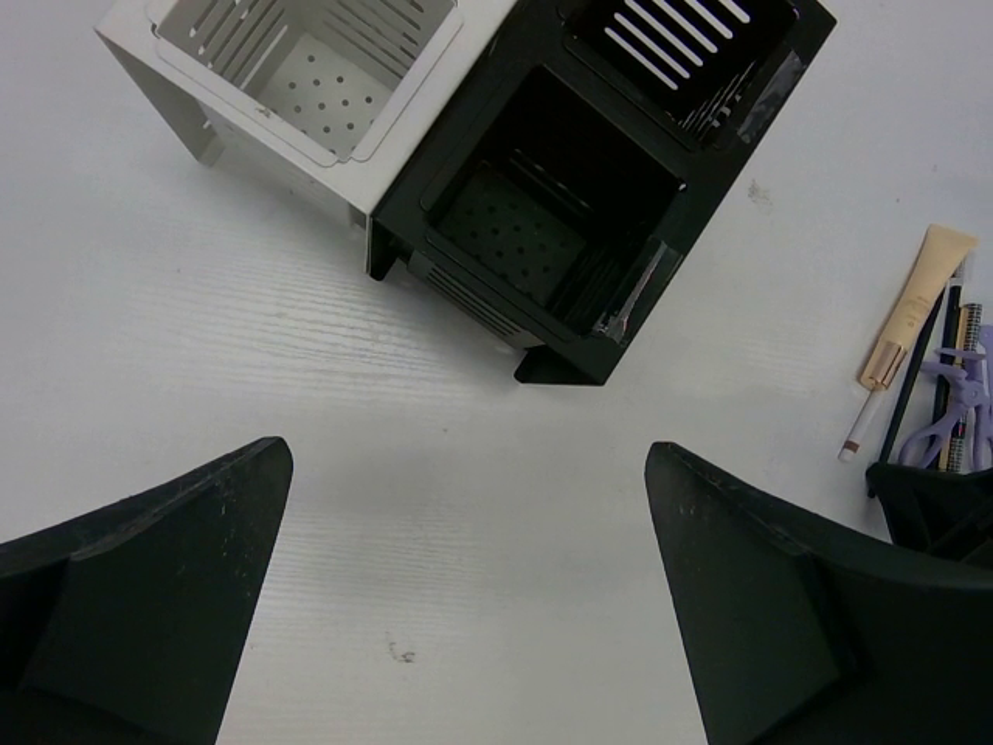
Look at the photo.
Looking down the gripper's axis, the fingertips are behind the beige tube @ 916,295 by 21.3cm.
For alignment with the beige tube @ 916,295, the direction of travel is right.
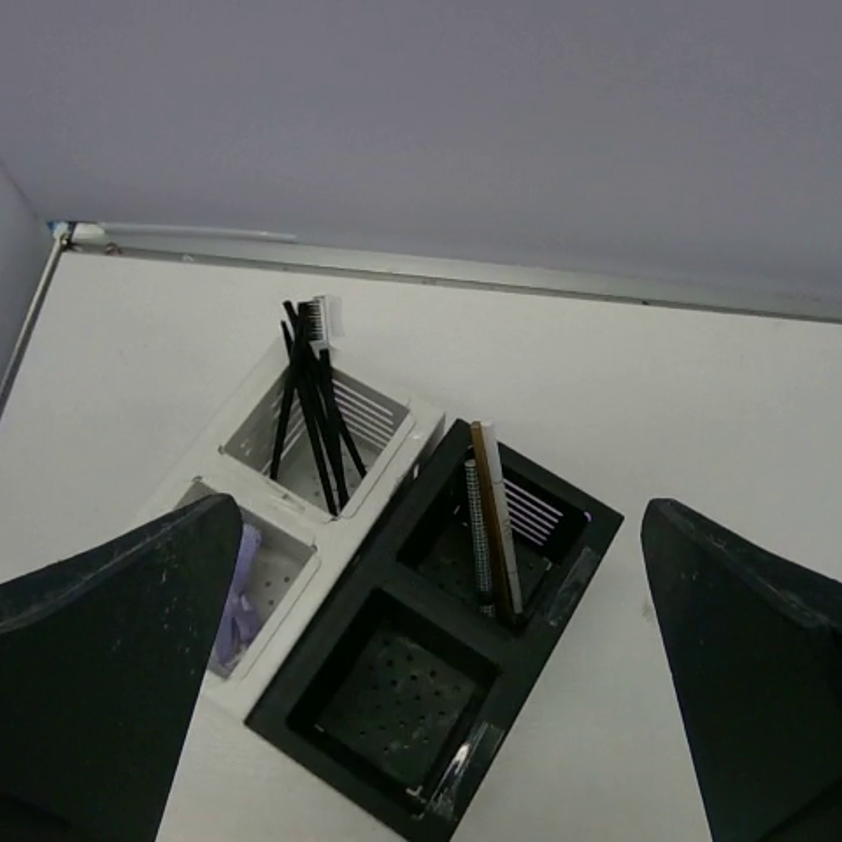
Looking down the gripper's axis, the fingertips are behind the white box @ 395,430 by 17.6cm.
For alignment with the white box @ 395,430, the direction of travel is left.
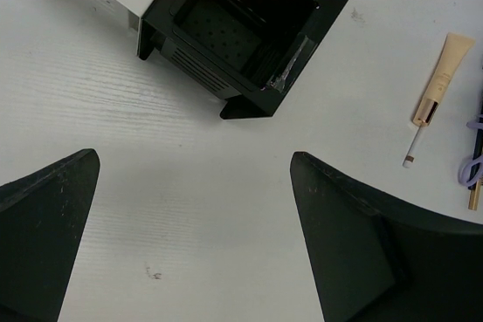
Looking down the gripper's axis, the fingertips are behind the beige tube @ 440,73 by 21.2cm.
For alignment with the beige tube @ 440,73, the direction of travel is right.
